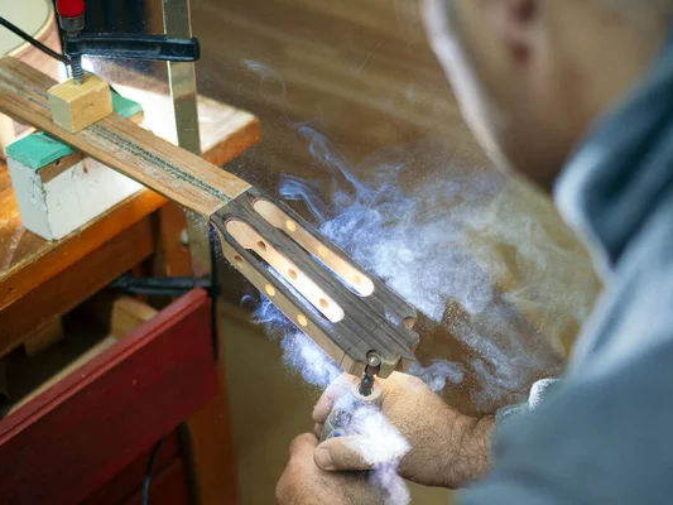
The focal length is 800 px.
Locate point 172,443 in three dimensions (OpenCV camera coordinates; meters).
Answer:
(-0.25, 0.30, 1.23)

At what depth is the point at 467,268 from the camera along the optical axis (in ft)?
2.76

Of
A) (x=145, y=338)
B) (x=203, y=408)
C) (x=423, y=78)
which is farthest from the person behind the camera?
(x=203, y=408)

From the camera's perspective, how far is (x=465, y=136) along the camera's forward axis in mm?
739

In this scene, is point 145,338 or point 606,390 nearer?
point 606,390

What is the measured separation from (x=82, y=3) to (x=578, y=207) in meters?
0.59

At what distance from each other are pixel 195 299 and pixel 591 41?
28.7 inches

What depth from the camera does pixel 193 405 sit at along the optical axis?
1106 millimetres

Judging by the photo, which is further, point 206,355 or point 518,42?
point 206,355

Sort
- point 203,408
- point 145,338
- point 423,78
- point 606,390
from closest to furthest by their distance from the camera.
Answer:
point 606,390 → point 423,78 → point 145,338 → point 203,408

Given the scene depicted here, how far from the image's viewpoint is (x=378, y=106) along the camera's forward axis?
81 centimetres

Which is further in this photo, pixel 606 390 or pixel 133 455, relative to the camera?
pixel 133 455

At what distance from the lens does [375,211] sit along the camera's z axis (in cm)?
87

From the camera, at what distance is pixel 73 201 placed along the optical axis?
87 cm

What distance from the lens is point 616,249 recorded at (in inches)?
12.9

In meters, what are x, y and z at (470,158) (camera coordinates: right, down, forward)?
(0.13, -0.09, 0.75)

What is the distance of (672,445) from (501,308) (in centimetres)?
55

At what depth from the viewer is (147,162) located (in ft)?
2.64

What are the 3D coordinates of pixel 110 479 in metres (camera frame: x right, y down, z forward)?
(-0.31, 0.31, 1.09)

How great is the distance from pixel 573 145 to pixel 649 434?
4.9 inches

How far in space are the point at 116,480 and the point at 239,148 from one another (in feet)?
1.69

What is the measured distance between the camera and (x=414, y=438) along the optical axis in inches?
31.7

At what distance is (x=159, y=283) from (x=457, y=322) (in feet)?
1.46
